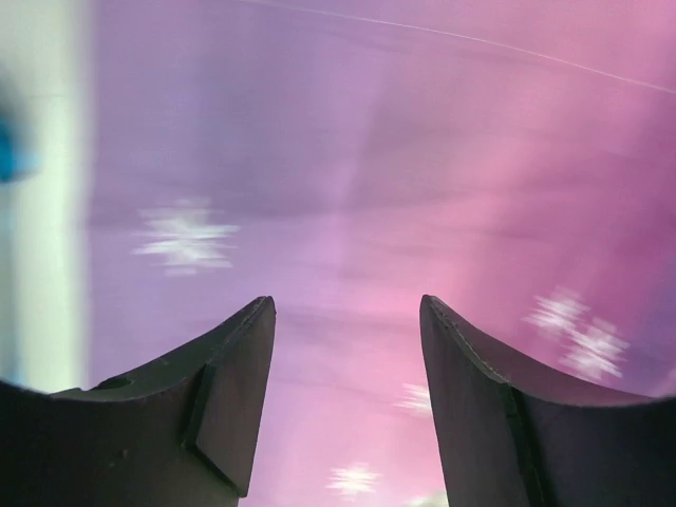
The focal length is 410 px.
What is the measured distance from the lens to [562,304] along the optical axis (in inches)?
10.33

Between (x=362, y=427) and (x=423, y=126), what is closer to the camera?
(x=423, y=126)

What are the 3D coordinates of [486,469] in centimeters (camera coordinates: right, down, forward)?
(2.7, 4.1, 7.7)

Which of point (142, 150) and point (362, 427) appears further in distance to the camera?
point (362, 427)

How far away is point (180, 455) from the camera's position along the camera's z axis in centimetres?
6.8

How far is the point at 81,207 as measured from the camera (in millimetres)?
203

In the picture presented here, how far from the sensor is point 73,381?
24.0 cm

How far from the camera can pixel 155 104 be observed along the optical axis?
0.624 ft

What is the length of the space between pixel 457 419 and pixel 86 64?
20.5cm

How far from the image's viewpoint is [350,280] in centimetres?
23.7

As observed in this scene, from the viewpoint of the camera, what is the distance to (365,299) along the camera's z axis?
0.242m

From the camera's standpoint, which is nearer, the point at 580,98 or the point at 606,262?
the point at 580,98

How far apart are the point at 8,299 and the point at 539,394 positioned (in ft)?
0.848

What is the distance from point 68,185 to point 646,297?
1.143ft

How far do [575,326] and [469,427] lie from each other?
0.729 feet

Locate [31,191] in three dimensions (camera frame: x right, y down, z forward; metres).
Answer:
(-0.152, -0.030, 0.198)

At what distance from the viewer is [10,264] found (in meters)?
0.210
